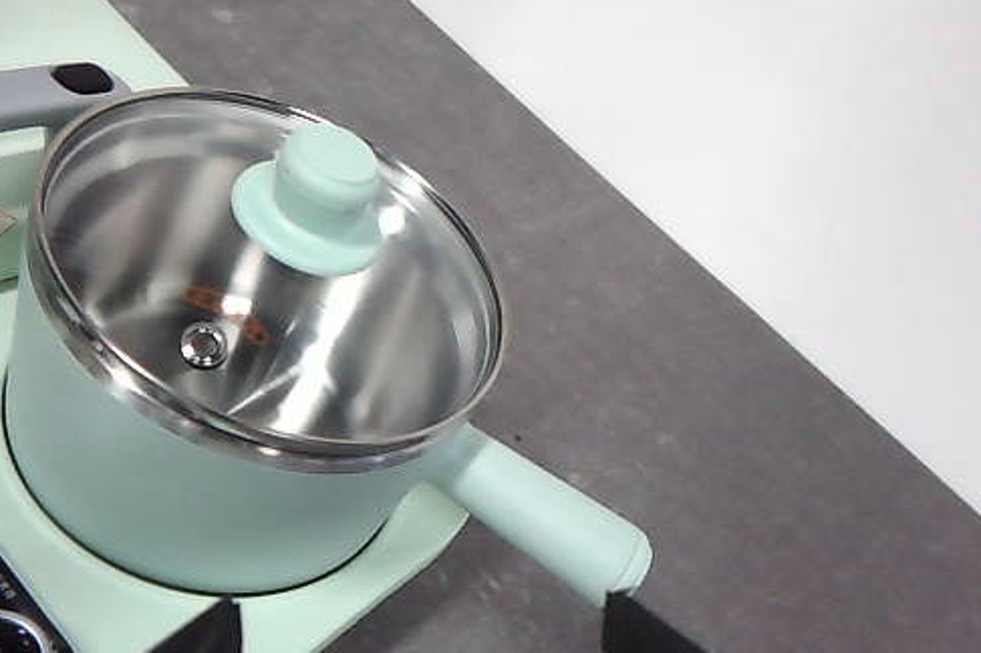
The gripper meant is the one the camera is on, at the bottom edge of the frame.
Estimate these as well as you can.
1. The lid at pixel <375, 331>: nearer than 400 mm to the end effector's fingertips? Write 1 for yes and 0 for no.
1
